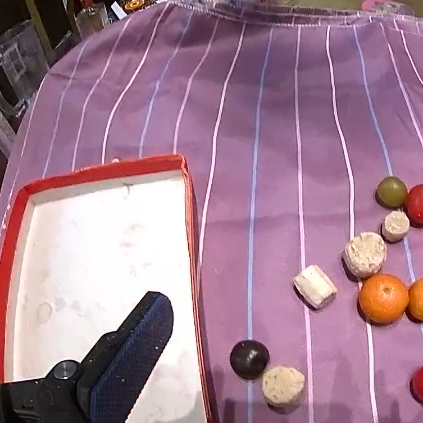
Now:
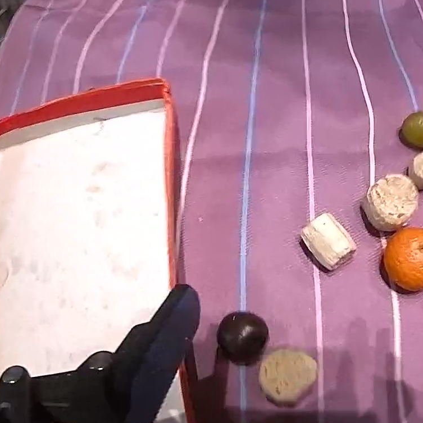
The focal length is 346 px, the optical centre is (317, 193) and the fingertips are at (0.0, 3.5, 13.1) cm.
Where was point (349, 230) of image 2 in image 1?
[331, 277]
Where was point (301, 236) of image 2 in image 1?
[294, 282]
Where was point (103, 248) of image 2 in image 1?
[136, 292]
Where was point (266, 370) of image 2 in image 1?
[267, 382]
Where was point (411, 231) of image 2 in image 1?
[379, 277]
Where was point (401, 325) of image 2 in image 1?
[374, 350]
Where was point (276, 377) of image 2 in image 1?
[274, 387]
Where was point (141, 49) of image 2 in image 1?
[159, 123]
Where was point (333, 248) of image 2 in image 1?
[318, 292]
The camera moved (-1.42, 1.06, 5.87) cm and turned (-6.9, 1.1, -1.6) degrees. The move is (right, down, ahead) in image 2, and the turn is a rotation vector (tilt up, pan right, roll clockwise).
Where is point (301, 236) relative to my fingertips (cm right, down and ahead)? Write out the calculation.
In image 1: (294, 282)
Lens distortion: small
Without the rotation = (294, 282) rotated by (6.9, -1.1, 1.6) degrees = (286, 238)
Parallax in x = 286 - 301 = -15 px
Pixels from centre = 286 - 317 = -31 px
Depth = (focal length * move right - pixels from centre * move ahead) / parallax = (346 * (-1.42) - (-31) * 5.87) / (-15) = (-491.32 - (-181.97)) / (-15) = -309.35 / (-15) = 20.6 cm
Right of the camera = (x - centre x) * depth / focal length = (301 - 317) * 20.6 / 346 = -1.0 cm
Down from the camera = (y - centre y) * depth / focal length = (236 - 193) * 20.6 / 346 = 2.6 cm
Offset = (right, down, depth) - fingertips = (-1.0, 2.6, 20.6) - (0.0, 3.5, 13.1) = (-1.0, -0.9, 7.5) cm
Between the fingers? no
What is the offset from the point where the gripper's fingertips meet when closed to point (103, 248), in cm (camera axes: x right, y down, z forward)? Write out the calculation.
In image 1: (136, 292)
Lens distortion: too large to triangulate
Depth by eye ~ 19.0 cm
Right of the camera ~ -13.9 cm
Down from the camera ~ 3.5 cm
Offset = (right, down, depth) - fingertips = (-13.9, 3.5, 19.0) - (0.0, 3.5, 13.1) = (-13.9, 0.0, 5.9) cm
Between the fingers? no
